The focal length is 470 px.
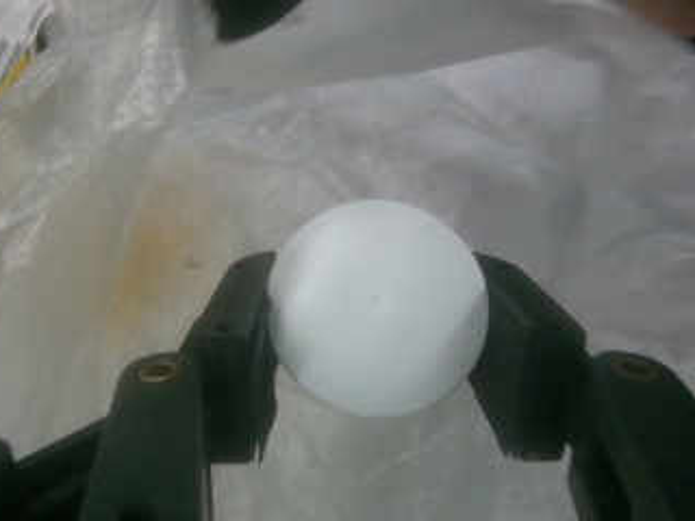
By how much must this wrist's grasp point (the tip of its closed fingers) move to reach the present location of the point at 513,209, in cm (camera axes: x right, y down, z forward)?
(7.8, -3.3, 12.4)

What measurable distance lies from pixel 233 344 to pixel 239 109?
0.702ft

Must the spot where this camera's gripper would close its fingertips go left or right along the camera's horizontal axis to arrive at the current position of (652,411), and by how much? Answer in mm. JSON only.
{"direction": "right", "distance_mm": 33}

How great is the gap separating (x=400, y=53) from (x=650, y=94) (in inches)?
5.82

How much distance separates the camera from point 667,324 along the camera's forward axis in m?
0.21

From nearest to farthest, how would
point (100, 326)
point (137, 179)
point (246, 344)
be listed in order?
1. point (246, 344)
2. point (100, 326)
3. point (137, 179)

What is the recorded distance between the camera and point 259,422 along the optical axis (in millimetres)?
74

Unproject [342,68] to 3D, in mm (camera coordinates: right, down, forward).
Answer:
(-3, -112, 275)

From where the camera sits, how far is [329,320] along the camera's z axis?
0.07 meters

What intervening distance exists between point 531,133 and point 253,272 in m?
0.23

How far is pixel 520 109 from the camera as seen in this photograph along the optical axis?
0.892 feet

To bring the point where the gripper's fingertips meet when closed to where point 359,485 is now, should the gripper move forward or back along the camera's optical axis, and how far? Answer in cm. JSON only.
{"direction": "forward", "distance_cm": 5.6}

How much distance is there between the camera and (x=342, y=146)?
251 mm

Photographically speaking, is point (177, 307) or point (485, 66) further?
point (485, 66)

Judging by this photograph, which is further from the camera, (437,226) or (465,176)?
(465,176)

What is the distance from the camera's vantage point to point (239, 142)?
0.25 m

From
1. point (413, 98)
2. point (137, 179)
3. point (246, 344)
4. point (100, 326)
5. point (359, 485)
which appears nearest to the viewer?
point (246, 344)

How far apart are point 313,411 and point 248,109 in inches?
6.46

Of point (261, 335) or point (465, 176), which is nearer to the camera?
point (261, 335)

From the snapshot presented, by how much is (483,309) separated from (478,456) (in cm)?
12.1

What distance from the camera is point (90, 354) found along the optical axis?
18.9 cm

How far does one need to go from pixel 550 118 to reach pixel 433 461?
19.8 centimetres

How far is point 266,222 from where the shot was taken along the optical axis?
0.22m

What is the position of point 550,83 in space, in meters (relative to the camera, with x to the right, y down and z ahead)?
(0.119, -0.104, 0.281)

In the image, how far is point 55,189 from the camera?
0.709 ft

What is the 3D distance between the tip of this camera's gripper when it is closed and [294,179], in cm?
13.7

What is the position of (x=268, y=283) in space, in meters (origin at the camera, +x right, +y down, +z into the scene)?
(-0.014, 0.004, 0.083)
